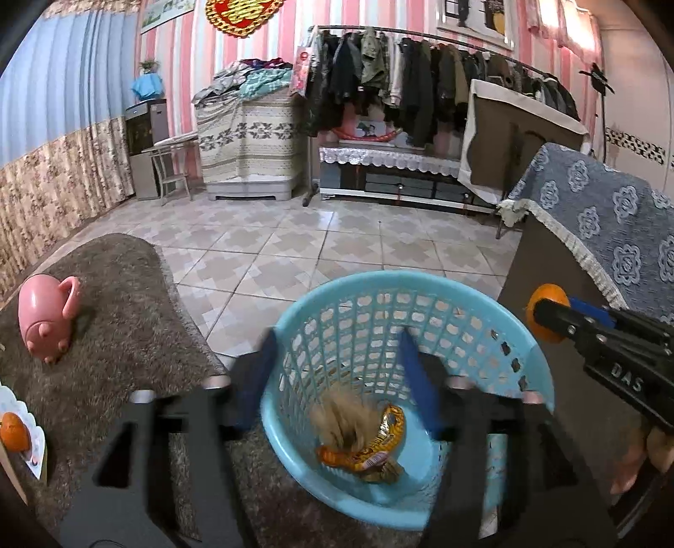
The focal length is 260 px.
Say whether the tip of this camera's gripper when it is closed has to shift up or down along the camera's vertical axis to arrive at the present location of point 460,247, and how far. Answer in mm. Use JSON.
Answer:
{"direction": "up", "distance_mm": 156}

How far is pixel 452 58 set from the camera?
45.52 inches

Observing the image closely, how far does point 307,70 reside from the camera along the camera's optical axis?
1.307 m

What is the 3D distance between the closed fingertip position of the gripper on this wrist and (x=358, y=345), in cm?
19.4

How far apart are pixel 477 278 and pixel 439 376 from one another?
125.2 cm

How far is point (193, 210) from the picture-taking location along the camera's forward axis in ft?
5.828

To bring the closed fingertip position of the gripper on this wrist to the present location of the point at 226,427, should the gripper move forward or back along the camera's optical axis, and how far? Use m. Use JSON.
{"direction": "back", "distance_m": 0.072}

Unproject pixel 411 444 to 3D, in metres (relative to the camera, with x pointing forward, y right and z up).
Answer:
(0.320, 0.113, -0.269)

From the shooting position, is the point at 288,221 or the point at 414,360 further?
the point at 288,221

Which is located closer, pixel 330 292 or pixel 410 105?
pixel 330 292

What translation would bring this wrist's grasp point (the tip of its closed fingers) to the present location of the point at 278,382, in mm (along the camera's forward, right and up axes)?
(44, -43, -49)

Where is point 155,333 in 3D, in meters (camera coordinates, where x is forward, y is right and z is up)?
(0.188, -0.164, -0.059)

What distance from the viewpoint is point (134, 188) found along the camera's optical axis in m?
2.059

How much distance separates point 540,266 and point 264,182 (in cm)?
176.8

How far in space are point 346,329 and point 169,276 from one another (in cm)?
26.7

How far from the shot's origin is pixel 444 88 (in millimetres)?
1259

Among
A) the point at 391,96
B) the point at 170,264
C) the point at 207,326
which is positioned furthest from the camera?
the point at 391,96

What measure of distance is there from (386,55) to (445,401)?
1845 millimetres

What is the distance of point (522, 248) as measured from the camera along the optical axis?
0.655m

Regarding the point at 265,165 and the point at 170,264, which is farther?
the point at 265,165

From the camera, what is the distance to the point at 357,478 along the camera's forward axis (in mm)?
275

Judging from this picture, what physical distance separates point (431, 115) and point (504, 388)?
1.653 m

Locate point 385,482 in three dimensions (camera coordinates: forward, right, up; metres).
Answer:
(0.268, 0.068, -0.300)

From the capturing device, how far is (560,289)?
0.138m

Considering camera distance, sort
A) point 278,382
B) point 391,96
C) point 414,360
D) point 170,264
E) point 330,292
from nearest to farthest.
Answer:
point 414,360, point 278,382, point 330,292, point 170,264, point 391,96

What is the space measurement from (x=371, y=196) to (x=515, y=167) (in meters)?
1.078

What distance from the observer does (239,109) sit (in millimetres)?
1483
